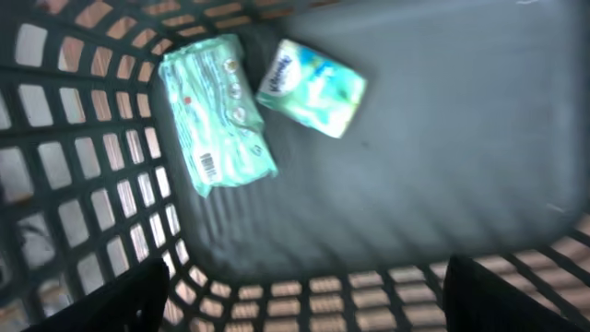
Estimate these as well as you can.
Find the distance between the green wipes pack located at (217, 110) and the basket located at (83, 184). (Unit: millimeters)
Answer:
107 mm.
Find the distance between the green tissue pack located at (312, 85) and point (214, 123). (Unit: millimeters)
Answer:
86 mm.
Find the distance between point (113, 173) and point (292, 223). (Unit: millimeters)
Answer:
154 mm.
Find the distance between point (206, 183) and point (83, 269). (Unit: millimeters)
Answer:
109 mm.
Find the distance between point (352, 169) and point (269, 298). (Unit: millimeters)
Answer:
137 mm.
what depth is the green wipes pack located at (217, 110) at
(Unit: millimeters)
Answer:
245 mm.
